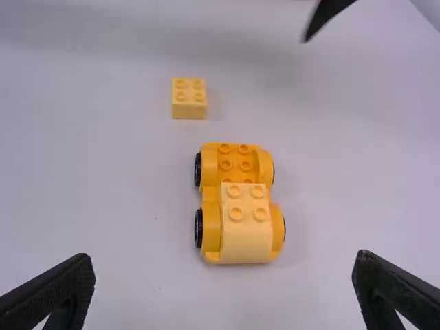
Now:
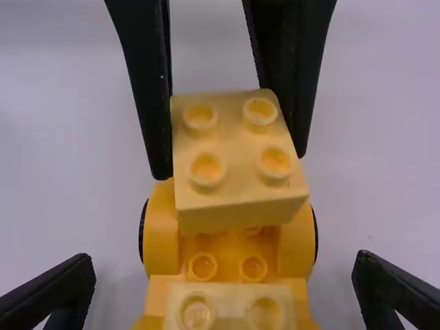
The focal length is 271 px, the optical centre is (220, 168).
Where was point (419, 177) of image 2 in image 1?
[327, 151]
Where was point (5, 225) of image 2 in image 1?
[110, 170]
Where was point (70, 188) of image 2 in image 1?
[141, 152]
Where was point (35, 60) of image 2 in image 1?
[88, 62]
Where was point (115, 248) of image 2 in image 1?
[174, 183]
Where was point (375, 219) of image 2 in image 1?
[303, 171]
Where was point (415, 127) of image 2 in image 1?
[329, 124]
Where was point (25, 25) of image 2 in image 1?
[70, 31]
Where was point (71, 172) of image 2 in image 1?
[139, 142]
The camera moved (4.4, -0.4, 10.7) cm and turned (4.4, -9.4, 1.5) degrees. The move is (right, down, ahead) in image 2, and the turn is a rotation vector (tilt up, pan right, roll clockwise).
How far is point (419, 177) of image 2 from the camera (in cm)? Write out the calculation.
In image 1: (327, 151)
Lens distortion: small
Corrected for the turn = (327, 151) rotated by (-4.4, 9.4, -1.5) degrees = (382, 168)
Shift in x = 382 - 419 = -37 px
Pixels from centre = 382 - 220 = 162 px
Depth = (focal length * move right - pixels from centre * move ahead) / shift = (271 * 4.4 - 162 * 10.7) / (-37) = (1192.4 - 1733.4) / (-37) = -541 / (-37) = 14.6 cm
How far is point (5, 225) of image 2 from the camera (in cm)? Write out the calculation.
In image 1: (110, 170)
Lens distortion: small
Corrected for the turn = (110, 170) rotated by (-4.4, 9.4, -1.5) degrees = (159, 192)
Shift in x = 159 - 5 = 154 px
Pixels from centre = 159 - 220 = -61 px
Depth = (focal length * move right - pixels from centre * move ahead) / shift = (271 * 4.4 - (-61) * 10.7) / 154 = (1192.4 - (-652.7)) / 154 = 1845.1 / 154 = 12.0 cm
